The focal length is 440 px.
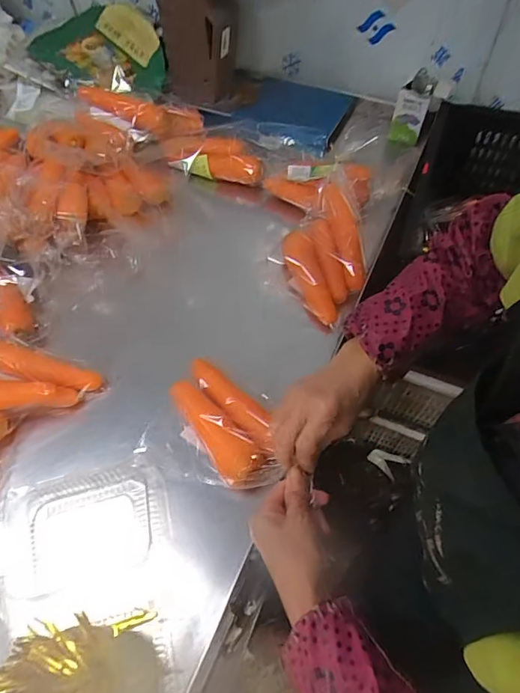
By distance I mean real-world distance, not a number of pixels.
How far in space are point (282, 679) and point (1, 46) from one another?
1779 mm

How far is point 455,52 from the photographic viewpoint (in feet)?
2.66

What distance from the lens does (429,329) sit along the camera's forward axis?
0.48 metres

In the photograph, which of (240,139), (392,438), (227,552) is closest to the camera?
(227,552)

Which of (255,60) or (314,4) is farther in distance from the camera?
(255,60)

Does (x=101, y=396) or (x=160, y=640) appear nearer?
(x=160, y=640)

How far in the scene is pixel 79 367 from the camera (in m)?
0.65

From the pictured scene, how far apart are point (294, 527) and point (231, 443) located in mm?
136

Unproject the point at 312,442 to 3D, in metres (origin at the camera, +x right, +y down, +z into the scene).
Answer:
(0.053, 0.096, 0.442)

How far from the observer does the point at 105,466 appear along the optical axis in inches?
23.34

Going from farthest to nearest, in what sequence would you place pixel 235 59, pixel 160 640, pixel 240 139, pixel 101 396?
pixel 235 59
pixel 240 139
pixel 101 396
pixel 160 640

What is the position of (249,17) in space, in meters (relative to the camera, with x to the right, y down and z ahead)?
(-0.021, -0.647, 0.871)

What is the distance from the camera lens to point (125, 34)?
1084mm

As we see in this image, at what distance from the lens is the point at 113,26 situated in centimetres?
109.9

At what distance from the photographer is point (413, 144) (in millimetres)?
891

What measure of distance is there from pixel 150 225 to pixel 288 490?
0.56 m

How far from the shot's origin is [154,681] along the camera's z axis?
46.5 centimetres

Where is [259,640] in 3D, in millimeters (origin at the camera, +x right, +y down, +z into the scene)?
(-1, 751, 1132)

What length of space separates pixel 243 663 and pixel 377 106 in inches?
54.03

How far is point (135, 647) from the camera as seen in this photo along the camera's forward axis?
0.48 metres

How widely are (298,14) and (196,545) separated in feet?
3.16

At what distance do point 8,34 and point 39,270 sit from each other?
2.733ft

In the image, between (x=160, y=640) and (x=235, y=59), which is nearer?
(x=160, y=640)
